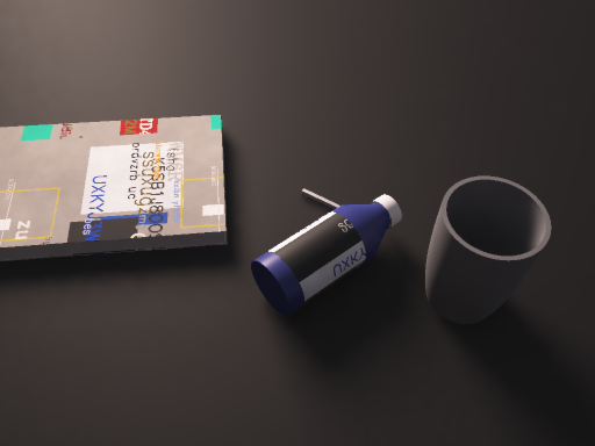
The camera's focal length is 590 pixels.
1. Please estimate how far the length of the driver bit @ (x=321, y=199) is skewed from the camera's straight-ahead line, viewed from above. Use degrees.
about 60 degrees
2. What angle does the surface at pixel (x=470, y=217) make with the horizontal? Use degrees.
about 87 degrees
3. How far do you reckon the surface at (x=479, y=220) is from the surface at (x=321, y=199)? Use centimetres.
about 16.0 cm
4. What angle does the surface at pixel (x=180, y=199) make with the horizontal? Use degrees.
about 0 degrees
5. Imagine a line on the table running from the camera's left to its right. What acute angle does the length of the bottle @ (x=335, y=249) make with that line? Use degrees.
about 39 degrees
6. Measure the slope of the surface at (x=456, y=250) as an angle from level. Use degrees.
about 90 degrees
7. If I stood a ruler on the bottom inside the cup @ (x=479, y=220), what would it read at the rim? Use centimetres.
about 11.0 cm
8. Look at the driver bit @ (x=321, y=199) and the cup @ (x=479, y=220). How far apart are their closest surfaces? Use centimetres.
about 10.2 cm
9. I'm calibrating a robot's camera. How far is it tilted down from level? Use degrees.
about 52 degrees
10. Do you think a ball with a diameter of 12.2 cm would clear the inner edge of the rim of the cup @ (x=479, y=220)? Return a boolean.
false
